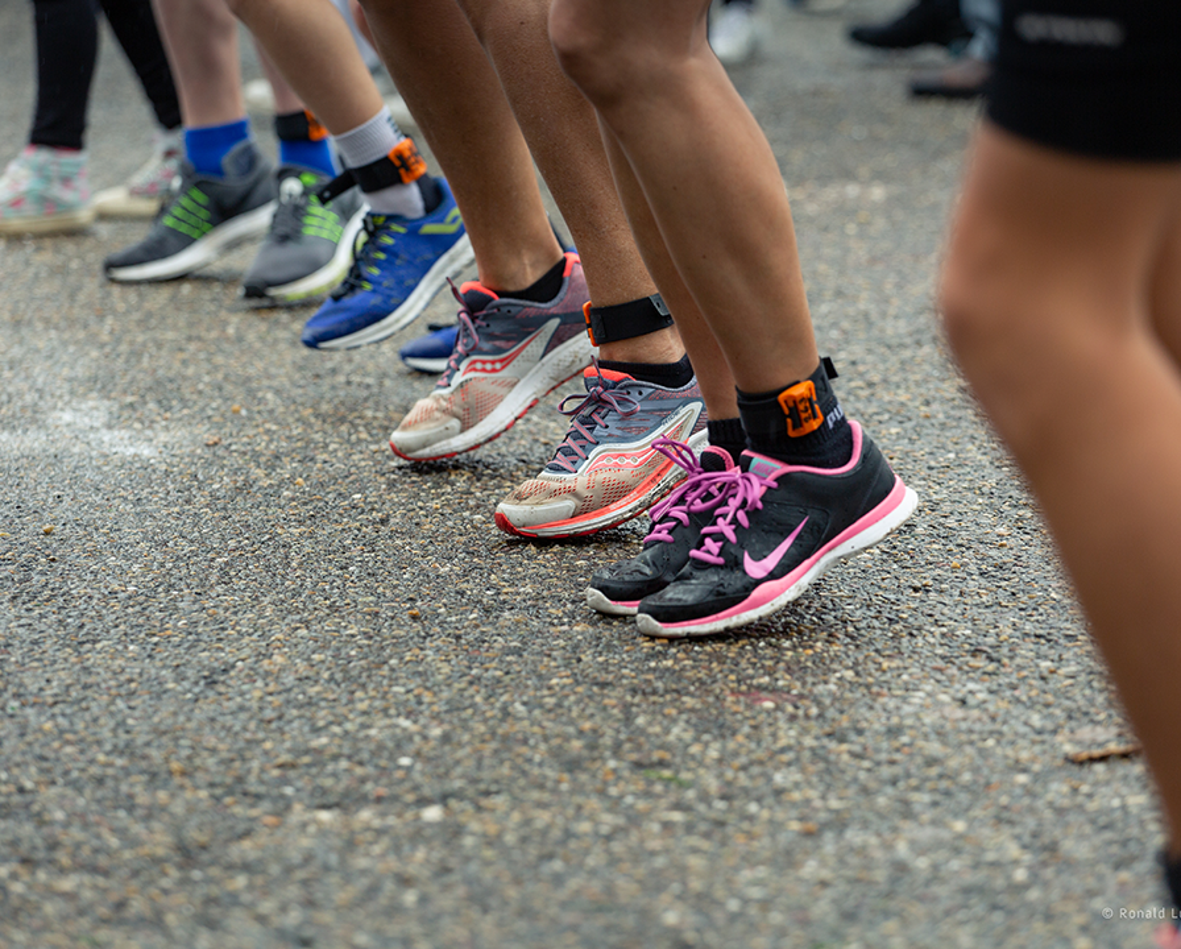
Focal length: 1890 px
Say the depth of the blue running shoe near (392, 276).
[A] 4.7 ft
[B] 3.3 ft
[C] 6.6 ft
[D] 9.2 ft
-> [C]
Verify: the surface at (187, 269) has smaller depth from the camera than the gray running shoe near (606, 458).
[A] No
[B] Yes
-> [A]
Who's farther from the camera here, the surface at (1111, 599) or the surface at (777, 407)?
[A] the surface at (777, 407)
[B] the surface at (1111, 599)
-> [A]
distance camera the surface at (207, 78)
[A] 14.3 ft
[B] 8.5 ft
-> [B]
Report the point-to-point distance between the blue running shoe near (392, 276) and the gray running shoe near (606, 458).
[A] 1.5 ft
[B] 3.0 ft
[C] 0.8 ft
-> [A]
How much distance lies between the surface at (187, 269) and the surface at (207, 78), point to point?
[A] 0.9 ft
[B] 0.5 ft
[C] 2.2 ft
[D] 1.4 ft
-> [A]
